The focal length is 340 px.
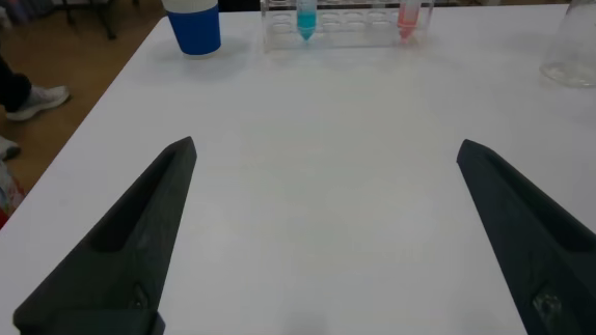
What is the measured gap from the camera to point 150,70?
0.46 meters

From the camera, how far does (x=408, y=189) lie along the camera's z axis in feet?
0.97

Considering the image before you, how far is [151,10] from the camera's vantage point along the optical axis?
2659mm

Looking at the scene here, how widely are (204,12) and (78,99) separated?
1.67 m

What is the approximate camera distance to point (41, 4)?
2.65m

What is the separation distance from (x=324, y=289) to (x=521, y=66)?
0.42 meters

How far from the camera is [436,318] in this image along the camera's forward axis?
0.712ft

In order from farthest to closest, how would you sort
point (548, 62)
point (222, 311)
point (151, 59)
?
point (151, 59) > point (548, 62) > point (222, 311)

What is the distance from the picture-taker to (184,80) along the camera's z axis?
17.27 inches

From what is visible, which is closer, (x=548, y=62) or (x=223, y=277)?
(x=223, y=277)

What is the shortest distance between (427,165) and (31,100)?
6.364ft

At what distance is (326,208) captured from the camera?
0.929ft

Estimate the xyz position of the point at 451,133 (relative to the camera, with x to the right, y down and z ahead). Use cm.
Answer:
(16.1, -3.6, 35.1)

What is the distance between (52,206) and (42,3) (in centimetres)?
328.2

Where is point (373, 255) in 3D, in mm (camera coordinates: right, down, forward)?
(56, 66, 251)

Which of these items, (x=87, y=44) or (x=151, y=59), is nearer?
(x=151, y=59)

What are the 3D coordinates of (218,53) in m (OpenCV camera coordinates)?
(-0.117, -0.169, 0.494)

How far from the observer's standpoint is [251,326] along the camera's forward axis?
0.22m

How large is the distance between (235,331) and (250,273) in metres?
0.04

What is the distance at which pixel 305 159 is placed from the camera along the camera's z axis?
0.33 m

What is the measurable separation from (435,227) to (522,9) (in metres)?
0.56

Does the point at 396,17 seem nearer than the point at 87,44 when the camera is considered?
Yes

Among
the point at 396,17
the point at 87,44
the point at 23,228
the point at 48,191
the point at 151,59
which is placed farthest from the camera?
the point at 87,44
